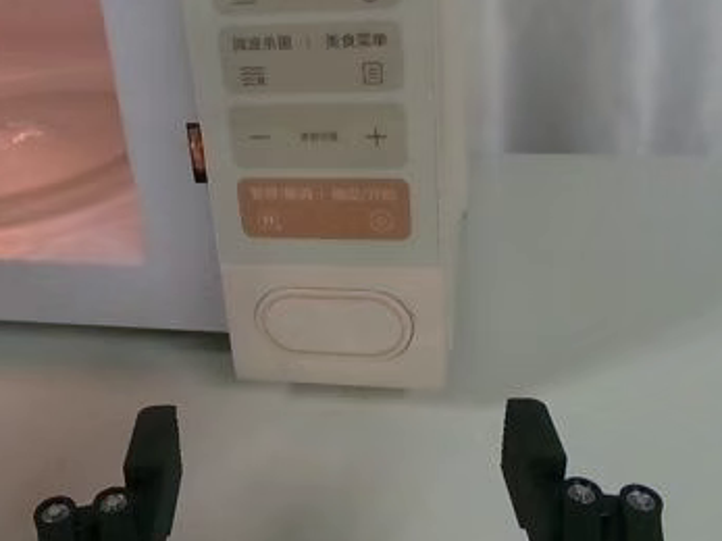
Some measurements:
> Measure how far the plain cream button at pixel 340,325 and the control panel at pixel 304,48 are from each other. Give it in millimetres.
Estimated: 103 millimetres.
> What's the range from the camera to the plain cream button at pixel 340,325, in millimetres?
That's 295 millimetres.
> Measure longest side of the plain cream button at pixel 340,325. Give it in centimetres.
around 5.7 centimetres
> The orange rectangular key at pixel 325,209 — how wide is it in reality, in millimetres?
The orange rectangular key at pixel 325,209: about 22 millimetres.
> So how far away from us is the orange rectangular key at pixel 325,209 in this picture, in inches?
Maybe 10.9 inches.
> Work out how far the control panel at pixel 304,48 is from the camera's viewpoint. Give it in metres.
Estimated at 0.256 metres.
